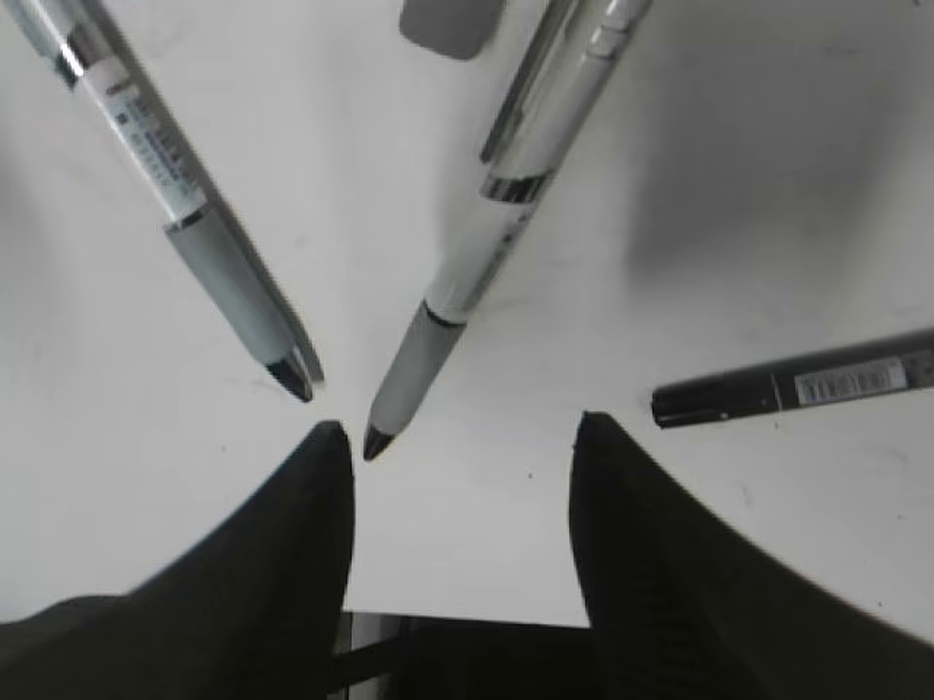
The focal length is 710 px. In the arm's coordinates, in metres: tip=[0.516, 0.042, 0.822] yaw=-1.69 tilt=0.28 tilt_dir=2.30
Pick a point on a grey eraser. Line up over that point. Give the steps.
Grey eraser: pixel (450, 22)
Spot straight below the gripper: (501, 305)
Offset right in the image ~ -0.010 m
Offset up in the image ~ 0.061 m
Image right, in the arm's axes = (cos(yaw), sin(yaw)) = (cos(-1.69), sin(-1.69)) = (-0.119, -0.993)
Image up, in the arm's axes = (-sin(yaw), cos(yaw)) = (0.993, -0.119)
Move = offset right * image right + offset up * image up = -0.010 * (-0.119, -0.993) + 0.061 * (0.993, -0.119) = (0.062, 0.003) m
New position = tip + move = (0.516, 0.042) + (0.062, 0.003) = (0.578, 0.045) m
Length of the move = sqrt(0.062**2 + 0.003**2) = 0.062 m
Lined up to begin with (within 0.02 m)? 0.062 >= 0.02, so no
